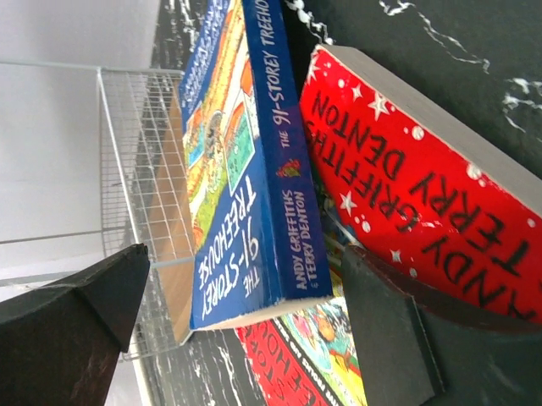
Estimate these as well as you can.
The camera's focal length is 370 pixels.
Query: Of the point at (389, 103) and the point at (250, 264), is the latter farther from the camera? Write 1 for yes and 0 for no.
Result: 1
Query: Work out how far the point at (192, 43) is from the camera's viewpoint. In centimetres, please.
Result: About 34.1 centimetres
Query: How far does the camera sit from the point at (369, 173)? In centimetres, please.
Result: About 13.5 centimetres
Query: Depth of the point at (306, 285) from the viewer? In centimetres, please.
Result: About 13.5 centimetres
Query: How do the point at (124, 72) and the point at (9, 41) compare, which is closer to the camera?
Result: The point at (124, 72)
Query: How far do you reckon the point at (369, 173) is from the point at (389, 103)? In centimetres, please.
Result: About 2.6 centimetres
